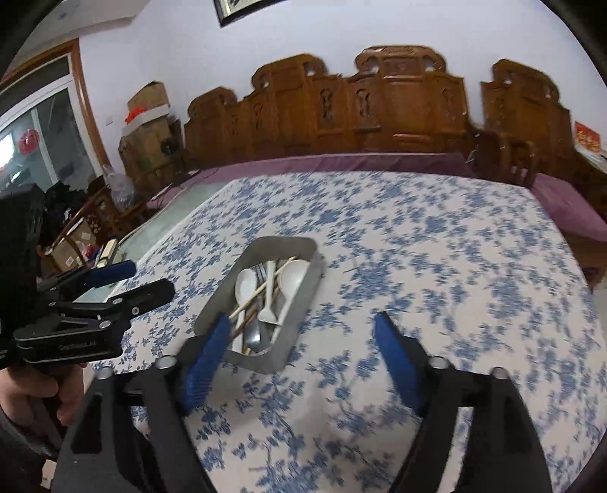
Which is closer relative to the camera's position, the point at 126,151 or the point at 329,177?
the point at 329,177

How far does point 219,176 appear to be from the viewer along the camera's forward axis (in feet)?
4.697

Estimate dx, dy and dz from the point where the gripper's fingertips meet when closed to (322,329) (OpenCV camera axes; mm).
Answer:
(26, 61, 172)

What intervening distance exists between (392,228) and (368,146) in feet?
3.149

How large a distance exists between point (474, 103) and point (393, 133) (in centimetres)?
56.7

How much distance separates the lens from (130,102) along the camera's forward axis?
1.431m

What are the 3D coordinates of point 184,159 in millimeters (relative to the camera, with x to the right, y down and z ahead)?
(-1055, -859, 1773)

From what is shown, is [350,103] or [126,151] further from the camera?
[126,151]

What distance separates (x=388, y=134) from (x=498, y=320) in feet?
3.866

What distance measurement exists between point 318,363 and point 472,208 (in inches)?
18.72

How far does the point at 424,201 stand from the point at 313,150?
3.320 feet

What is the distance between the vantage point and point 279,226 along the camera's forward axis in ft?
1.739

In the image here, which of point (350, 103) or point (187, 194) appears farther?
point (350, 103)

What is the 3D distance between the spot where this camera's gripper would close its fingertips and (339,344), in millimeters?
173

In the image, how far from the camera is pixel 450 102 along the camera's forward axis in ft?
2.827

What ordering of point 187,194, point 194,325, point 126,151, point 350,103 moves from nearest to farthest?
1. point 194,325
2. point 187,194
3. point 350,103
4. point 126,151

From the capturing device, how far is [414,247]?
382mm

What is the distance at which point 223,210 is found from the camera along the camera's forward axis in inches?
26.72

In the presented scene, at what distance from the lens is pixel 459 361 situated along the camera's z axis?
21.3 cm

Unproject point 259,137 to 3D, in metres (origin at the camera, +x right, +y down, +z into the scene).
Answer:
(-0.292, -0.816, 1.441)

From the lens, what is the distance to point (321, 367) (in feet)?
0.849

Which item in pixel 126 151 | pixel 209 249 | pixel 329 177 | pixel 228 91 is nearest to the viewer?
pixel 209 249

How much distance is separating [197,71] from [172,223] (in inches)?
61.91

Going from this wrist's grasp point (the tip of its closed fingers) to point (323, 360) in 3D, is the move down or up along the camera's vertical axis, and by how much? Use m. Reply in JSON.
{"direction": "down", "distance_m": 0.091}

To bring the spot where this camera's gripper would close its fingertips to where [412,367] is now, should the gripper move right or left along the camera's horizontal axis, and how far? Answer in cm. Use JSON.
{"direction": "right", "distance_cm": 4.0}

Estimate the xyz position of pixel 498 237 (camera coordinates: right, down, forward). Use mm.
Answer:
(390, -36, 343)

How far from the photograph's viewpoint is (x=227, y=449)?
18.8 centimetres
